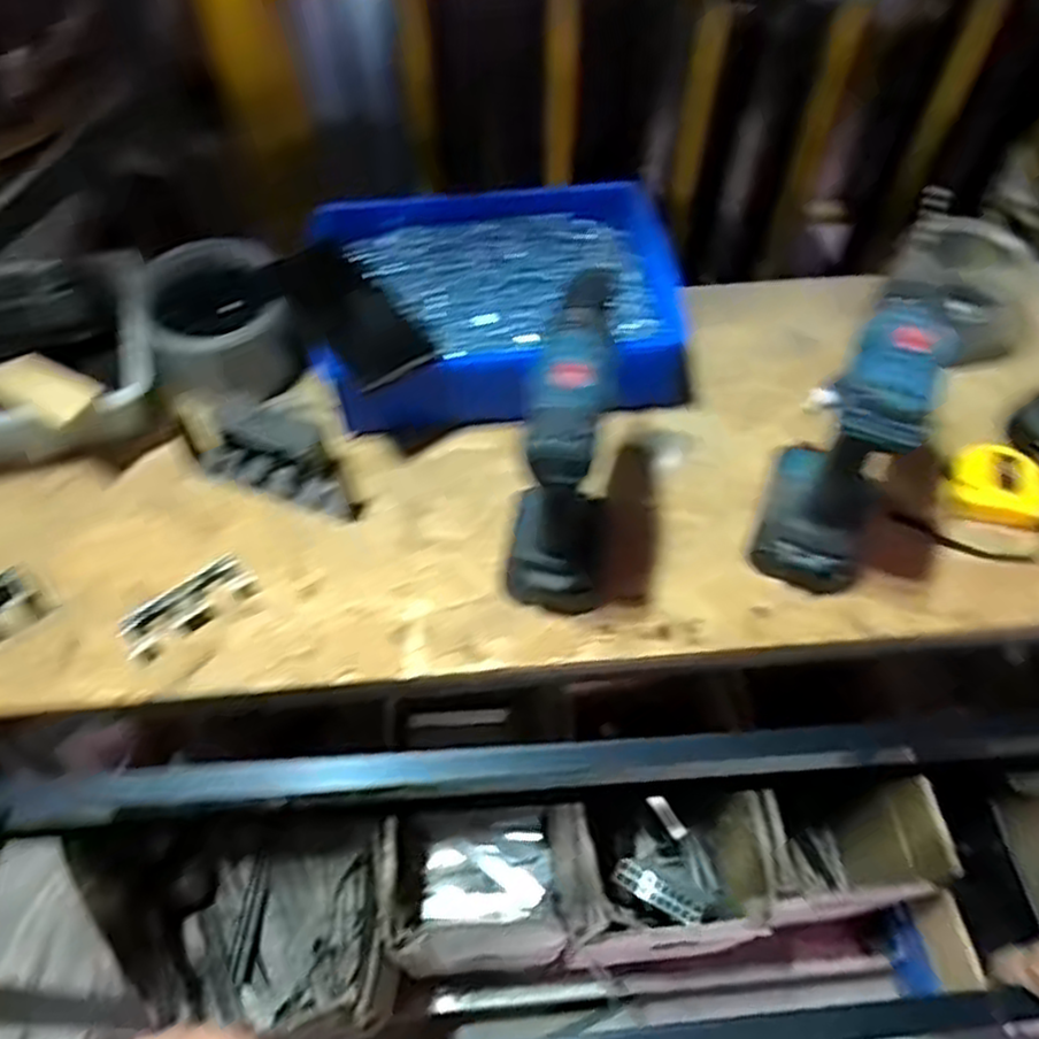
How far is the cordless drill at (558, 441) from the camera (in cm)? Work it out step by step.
Endpoints: (580, 272), (553, 612)
Physical size ≈ 23.3 cm
Apparent size = √((580 − 553)² + (612 − 272)²) = 341 px
Focal length ≈ 870 px
Depth = focal length × physical size ÷ apparent size = 870 × 23.3 ÷ 341 = 59.4 cm
